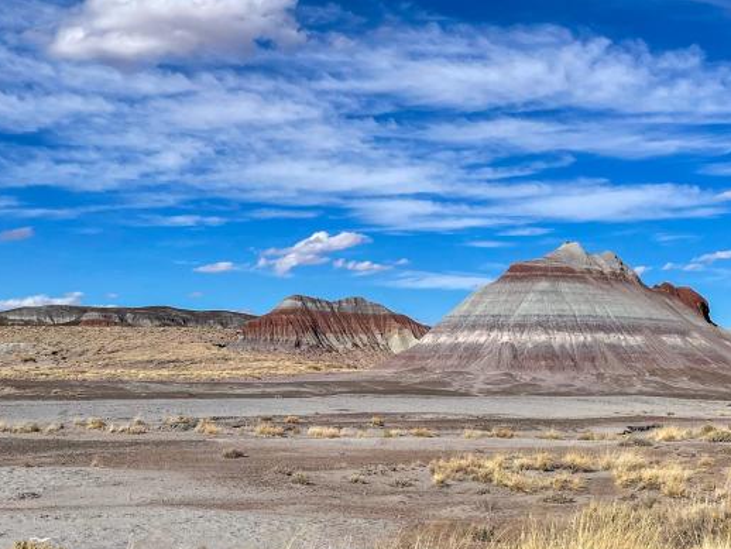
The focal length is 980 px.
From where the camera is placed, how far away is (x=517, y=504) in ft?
57.4

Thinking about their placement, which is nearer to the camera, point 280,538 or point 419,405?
point 280,538

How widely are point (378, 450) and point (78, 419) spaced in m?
14.5

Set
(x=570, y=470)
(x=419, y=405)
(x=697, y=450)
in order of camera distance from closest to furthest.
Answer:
1. (x=570, y=470)
2. (x=697, y=450)
3. (x=419, y=405)

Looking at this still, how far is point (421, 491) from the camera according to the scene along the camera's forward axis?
63.9ft

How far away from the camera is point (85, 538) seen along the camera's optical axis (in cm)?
1340

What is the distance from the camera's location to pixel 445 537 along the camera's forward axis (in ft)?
43.4

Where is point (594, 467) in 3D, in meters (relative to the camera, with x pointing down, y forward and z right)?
(4.73, 24.08, 5.58)

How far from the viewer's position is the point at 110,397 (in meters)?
52.2

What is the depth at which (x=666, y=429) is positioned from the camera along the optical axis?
1431 inches

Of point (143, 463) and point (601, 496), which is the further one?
point (143, 463)

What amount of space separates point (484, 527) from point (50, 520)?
6.60 meters

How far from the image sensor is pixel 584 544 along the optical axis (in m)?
9.29

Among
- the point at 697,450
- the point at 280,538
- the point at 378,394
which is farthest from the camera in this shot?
the point at 378,394

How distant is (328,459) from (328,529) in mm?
11404

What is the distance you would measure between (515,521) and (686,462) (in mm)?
12302

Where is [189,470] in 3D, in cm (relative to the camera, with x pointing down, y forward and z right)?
(457, 2278, -408)

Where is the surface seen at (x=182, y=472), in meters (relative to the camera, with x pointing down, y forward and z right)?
(4.53, 22.45, -4.18)

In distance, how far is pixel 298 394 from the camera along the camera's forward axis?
6054 centimetres

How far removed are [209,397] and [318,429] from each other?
22403 mm

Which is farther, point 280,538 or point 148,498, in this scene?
point 148,498

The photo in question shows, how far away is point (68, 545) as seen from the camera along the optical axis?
41.9ft

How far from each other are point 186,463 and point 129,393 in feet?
110
